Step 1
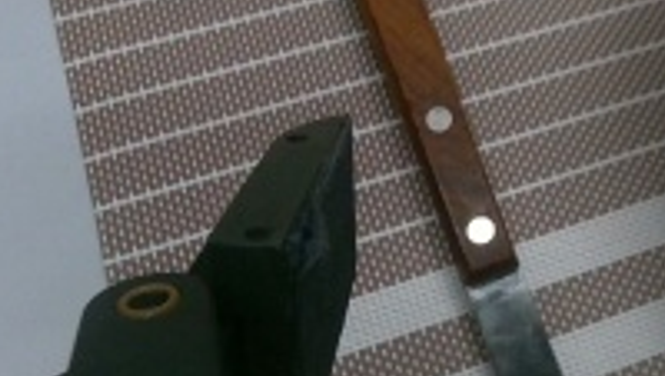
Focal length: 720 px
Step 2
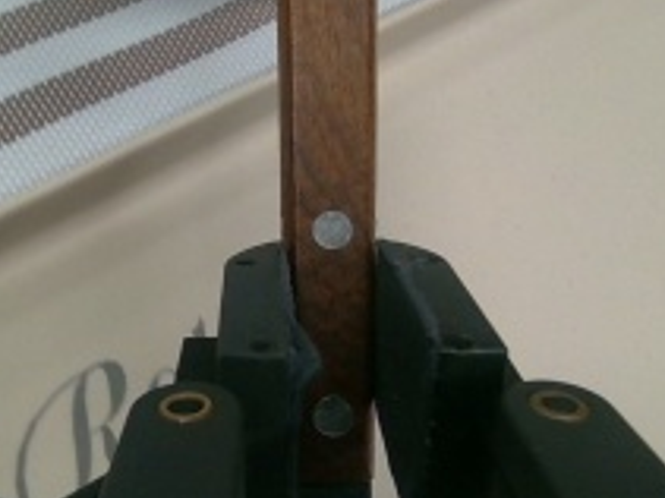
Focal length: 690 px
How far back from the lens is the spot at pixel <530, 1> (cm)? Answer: 22.1 centimeters
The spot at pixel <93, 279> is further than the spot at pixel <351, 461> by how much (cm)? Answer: 5.2 centimeters
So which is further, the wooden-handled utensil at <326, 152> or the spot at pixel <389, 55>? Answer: the spot at pixel <389, 55>
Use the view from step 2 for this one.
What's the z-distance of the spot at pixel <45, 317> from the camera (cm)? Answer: 14.1 centimeters
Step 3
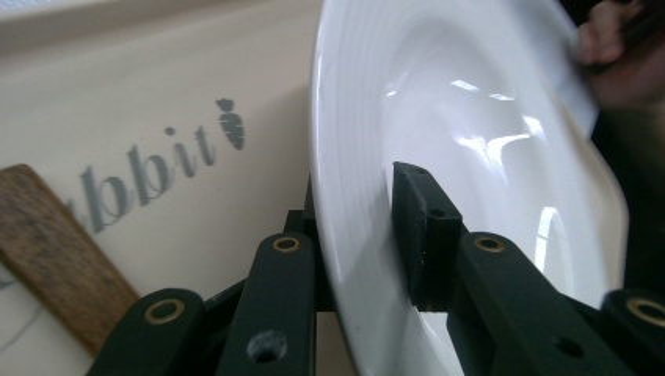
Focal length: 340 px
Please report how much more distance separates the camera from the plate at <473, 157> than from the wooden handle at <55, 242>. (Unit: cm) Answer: 9.3 centimeters
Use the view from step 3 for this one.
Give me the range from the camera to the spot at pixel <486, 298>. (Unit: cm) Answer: 5.8 centimeters
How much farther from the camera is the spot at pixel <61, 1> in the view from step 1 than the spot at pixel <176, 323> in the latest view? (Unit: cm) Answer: 13.9 centimeters
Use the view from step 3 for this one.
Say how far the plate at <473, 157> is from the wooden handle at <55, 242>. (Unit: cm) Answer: 16.6 centimeters
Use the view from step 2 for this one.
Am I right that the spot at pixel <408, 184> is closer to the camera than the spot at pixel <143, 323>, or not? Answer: no
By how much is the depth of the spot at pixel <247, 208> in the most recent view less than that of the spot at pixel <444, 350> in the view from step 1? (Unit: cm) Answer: 4.3 centimeters
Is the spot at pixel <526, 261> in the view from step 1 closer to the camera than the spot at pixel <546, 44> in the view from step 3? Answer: yes
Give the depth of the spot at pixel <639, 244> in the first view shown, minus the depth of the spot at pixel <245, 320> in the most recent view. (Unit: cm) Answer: 10.7 centimeters
